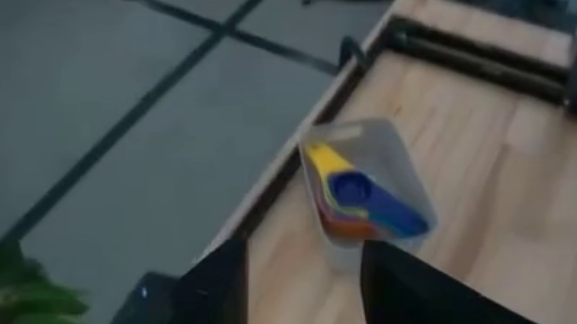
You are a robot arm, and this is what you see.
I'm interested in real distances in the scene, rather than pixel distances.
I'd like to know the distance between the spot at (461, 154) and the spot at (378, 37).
0.29 m
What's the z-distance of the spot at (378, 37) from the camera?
0.89 m
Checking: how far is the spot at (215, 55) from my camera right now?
2.38 m
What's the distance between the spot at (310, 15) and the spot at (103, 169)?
1.34 m
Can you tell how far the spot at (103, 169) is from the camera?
1.96 m
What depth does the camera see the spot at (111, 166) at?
1.97 m
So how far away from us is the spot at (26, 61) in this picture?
2.41 m
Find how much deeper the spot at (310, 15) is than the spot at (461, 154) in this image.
1.81 m
